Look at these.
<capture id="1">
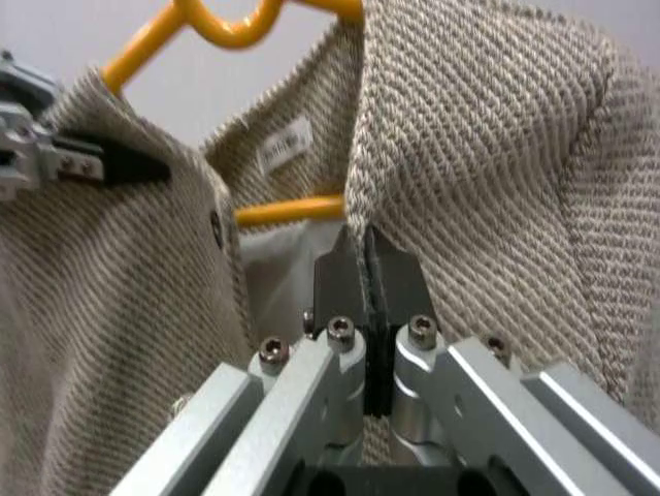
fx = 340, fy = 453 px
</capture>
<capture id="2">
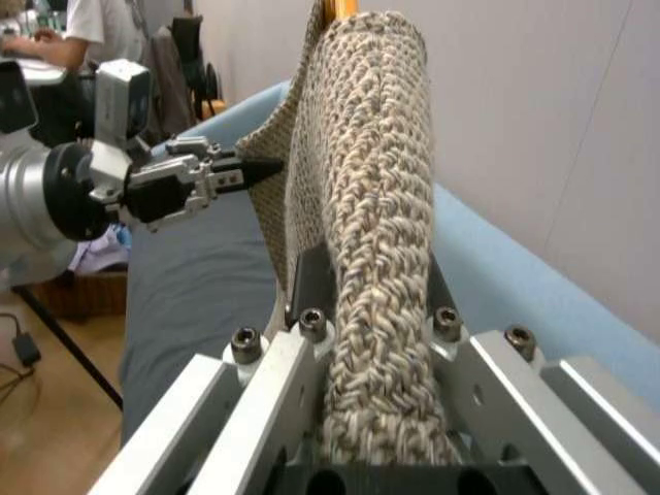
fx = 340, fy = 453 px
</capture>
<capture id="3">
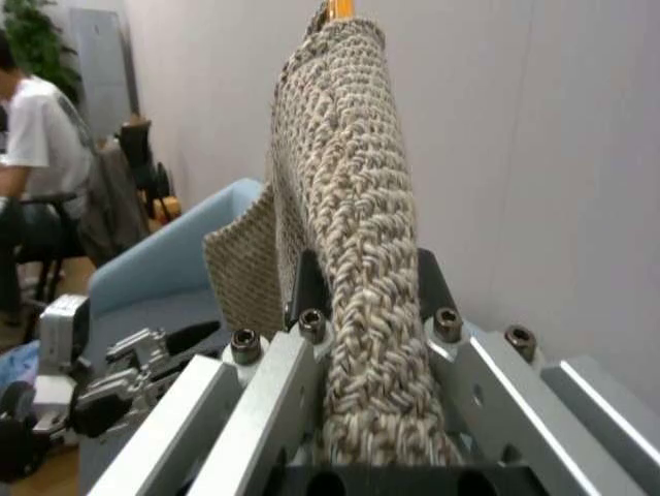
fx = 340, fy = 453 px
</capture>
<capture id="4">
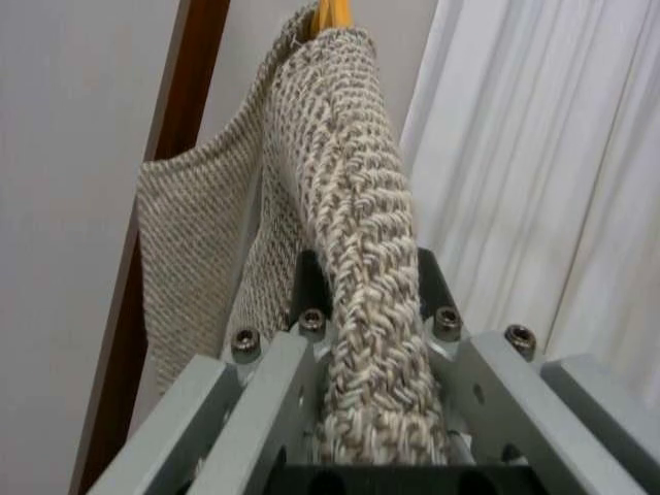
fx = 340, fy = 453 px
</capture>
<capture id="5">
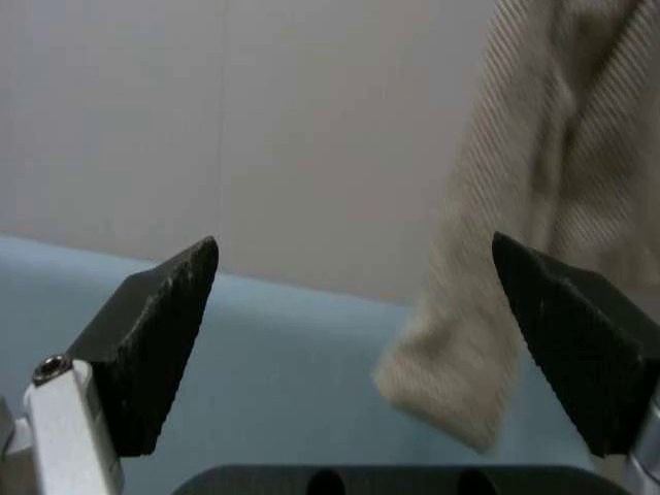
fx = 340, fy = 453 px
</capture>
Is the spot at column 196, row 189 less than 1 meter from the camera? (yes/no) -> yes
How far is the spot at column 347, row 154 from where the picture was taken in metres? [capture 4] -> 0.120 meters
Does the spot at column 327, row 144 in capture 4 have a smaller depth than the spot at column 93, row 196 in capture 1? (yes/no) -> yes
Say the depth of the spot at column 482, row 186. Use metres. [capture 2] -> 0.717 meters
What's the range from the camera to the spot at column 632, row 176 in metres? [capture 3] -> 0.439 meters
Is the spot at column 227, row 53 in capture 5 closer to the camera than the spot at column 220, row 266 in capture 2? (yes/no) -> yes
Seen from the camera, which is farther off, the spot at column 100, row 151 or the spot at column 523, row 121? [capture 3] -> the spot at column 100, row 151
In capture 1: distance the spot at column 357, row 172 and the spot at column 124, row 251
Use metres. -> 0.147 meters
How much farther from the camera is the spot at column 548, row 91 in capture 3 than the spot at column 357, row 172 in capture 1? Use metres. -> 0.358 meters
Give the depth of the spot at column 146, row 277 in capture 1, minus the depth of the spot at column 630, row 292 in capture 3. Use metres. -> -0.277 meters
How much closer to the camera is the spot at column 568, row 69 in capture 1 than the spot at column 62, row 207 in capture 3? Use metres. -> 1.506 meters
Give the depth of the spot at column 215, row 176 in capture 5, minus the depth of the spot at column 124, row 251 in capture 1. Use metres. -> 0.538 meters
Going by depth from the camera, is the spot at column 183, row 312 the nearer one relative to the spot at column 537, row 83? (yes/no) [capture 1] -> no
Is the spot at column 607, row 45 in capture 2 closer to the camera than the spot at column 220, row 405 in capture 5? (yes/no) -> yes
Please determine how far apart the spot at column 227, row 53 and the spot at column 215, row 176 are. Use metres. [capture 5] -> 0.191 meters
